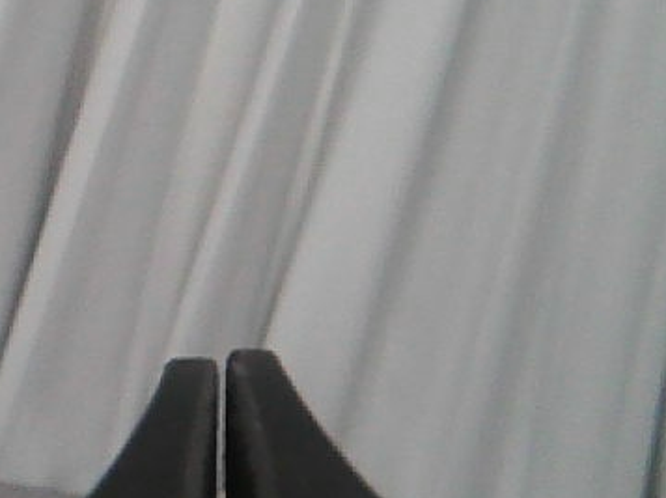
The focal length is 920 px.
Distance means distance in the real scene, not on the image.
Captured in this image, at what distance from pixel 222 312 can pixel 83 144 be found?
21.1 cm

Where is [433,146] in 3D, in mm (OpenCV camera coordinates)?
(99, -102, 934)

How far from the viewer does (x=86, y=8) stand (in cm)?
76.5

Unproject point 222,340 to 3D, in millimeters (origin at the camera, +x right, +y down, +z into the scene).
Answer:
(-103, 86, 869)

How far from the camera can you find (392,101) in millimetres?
871

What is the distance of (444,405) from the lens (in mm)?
981

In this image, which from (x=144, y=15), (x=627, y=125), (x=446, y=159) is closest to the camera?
(x=144, y=15)

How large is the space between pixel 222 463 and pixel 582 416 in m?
0.989

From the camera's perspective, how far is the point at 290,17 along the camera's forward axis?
0.818 metres

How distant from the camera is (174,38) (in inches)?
31.45

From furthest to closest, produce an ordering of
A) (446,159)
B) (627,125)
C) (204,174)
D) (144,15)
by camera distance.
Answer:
(627,125)
(446,159)
(204,174)
(144,15)

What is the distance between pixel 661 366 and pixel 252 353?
1025 millimetres

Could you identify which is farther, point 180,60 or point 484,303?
point 484,303

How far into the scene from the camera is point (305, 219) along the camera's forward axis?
869 millimetres

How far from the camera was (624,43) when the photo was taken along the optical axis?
0.975 m

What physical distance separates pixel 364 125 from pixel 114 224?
0.249 meters

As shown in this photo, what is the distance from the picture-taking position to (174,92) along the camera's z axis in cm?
81.2

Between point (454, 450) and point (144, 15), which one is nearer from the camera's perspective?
point (144, 15)

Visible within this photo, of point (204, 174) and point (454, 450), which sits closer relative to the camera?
point (204, 174)

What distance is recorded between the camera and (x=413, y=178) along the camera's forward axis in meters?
0.923

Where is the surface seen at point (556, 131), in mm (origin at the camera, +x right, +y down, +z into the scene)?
(225, -120, 974)

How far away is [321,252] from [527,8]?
1.033 ft

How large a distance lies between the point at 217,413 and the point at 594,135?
0.953m
